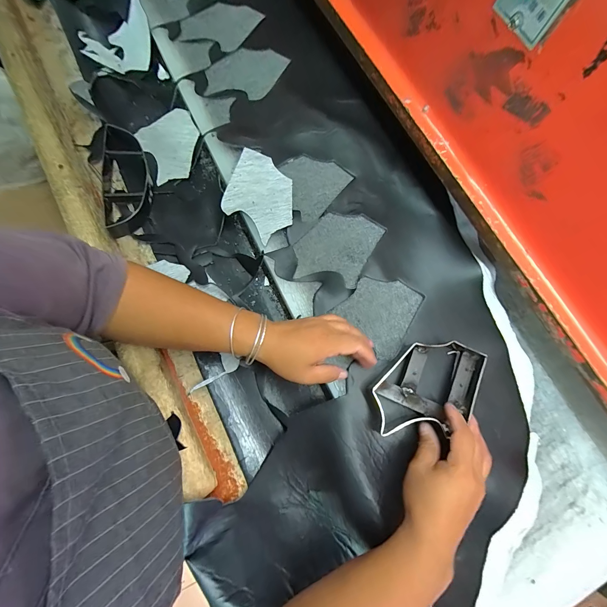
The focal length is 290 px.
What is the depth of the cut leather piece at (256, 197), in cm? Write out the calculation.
Edges: (232, 172), (292, 224)
Physical size: about 12.0 cm
Size in the image = sqrt((292 - 232)^2 + (224 - 172)^2) = 79 px
Distance from the camera = focal length * physical size / size in the image = 290 * 12.0 / 79 = 44.1 cm
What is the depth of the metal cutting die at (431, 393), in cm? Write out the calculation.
Edges: (371, 388), (479, 388)
Physical size: about 13.7 cm
Size in the image = 479 - 371 = 108 px
Distance from the camera = focal length * physical size / size in the image = 290 * 13.7 / 108 = 36.8 cm
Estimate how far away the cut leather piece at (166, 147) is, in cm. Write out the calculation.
Edges: (159, 118), (187, 178)
Physical size: about 11.0 cm
Size in the image = sqrt((187 - 159)^2 + (178 - 118)^2) = 66 px
Distance from the camera = focal length * physical size / size in the image = 290 * 11.0 / 66 = 48.3 cm
